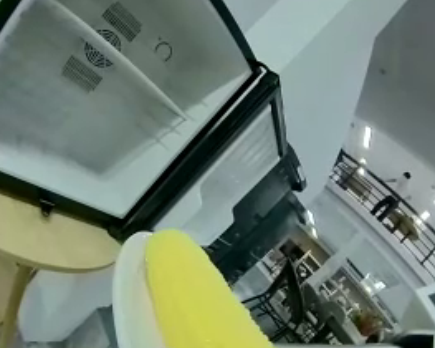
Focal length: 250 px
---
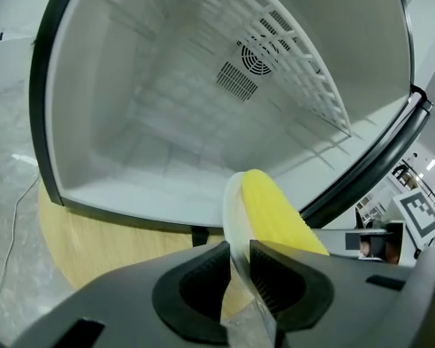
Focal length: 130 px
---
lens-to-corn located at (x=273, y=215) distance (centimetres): 12.5
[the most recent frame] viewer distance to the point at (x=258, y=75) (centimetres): 24.0
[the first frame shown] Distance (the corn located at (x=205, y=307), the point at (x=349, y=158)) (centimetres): 648.0
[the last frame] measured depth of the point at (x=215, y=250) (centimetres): 9.3
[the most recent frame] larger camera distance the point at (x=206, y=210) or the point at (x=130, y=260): point at (x=206, y=210)
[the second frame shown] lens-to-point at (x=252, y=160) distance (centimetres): 38.6
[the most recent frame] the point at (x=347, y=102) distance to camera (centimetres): 18.9
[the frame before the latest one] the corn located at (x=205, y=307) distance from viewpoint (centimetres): 11.7
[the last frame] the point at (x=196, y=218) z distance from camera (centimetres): 19.3
